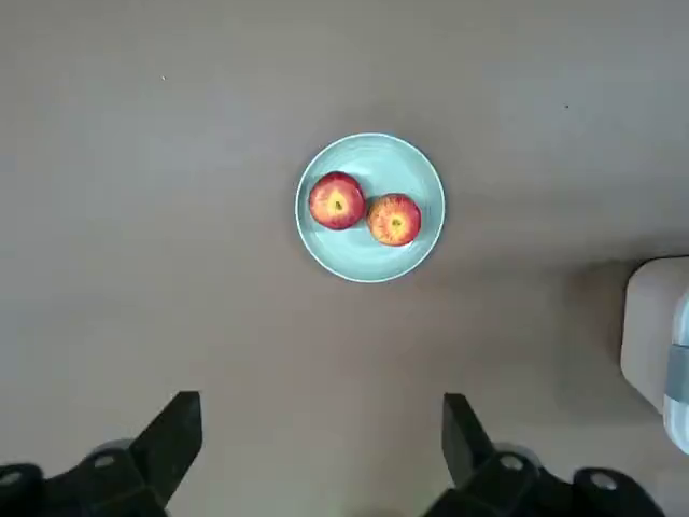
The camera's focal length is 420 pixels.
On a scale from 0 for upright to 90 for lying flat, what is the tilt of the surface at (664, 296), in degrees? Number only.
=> 11
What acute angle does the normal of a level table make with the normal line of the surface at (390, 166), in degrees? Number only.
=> 5
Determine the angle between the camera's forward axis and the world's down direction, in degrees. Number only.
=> 11
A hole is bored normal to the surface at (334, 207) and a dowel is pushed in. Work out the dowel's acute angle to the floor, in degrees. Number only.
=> 89
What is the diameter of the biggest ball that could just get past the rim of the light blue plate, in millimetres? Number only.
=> 189
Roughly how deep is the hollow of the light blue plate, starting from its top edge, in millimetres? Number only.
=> 15
